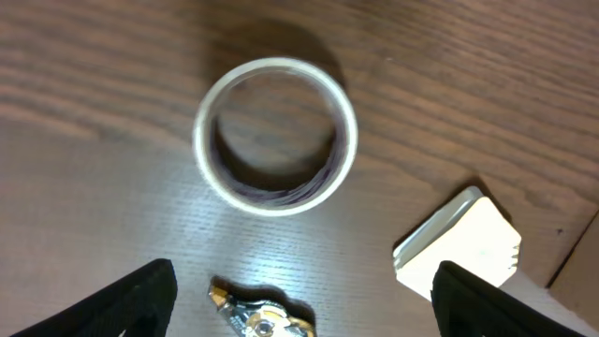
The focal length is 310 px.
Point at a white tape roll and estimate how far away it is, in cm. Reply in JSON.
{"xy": [258, 201], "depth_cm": 18.5}
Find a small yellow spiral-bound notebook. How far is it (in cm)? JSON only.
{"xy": [466, 235], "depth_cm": 21.5}
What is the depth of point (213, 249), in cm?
21.0
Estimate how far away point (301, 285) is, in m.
0.23
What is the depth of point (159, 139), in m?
0.18
